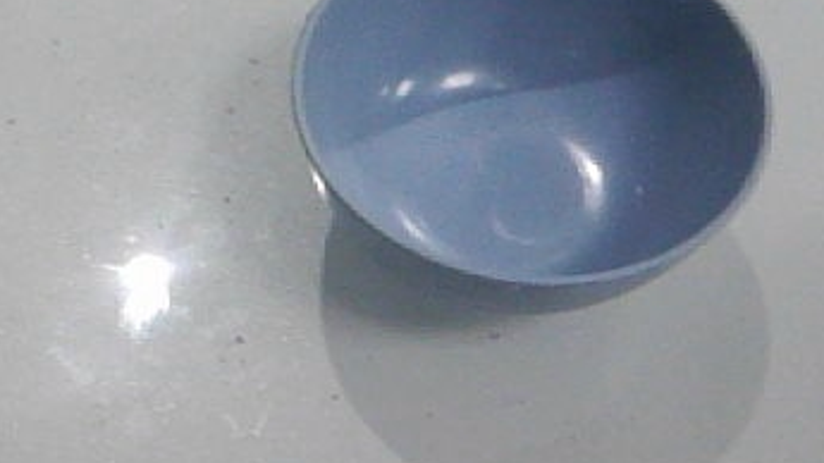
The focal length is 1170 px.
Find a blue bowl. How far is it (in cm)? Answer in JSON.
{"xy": [531, 99], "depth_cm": 39.0}
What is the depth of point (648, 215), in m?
0.353
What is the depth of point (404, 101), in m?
0.387
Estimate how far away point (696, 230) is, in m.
0.314
